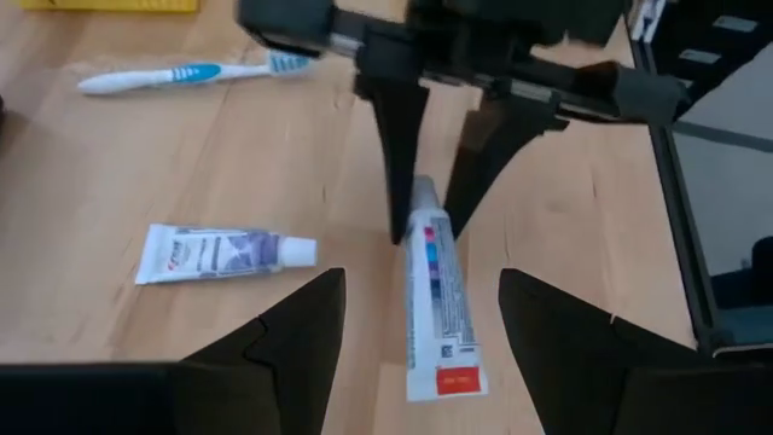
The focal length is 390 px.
**Side offset from my fingertips to the blue-white toothbrush near x=182, y=75 (millimetres)? Roughly is fine.**
156 millimeters to the left

**how far do I still have to push forward to be even with the blue-white toothbrush near x=182, y=75
(Unit: millimetres) Roughly is fine.**
around 193 millimeters

